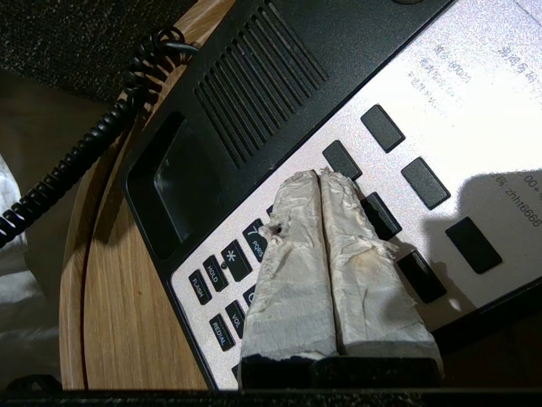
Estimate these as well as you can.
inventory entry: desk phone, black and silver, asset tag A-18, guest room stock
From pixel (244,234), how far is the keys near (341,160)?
~5.1 centimetres
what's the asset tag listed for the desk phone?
it's A-18
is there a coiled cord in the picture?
yes, there's a black coiled cord on the left side.
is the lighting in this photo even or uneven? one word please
uneven
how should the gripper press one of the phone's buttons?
close the fingers and push straight down gently on the middle of the button so the phone doesn't slide.
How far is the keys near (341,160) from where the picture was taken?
Close to 12.3 centimetres.
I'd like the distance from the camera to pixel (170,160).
19.2 centimetres, roughly.
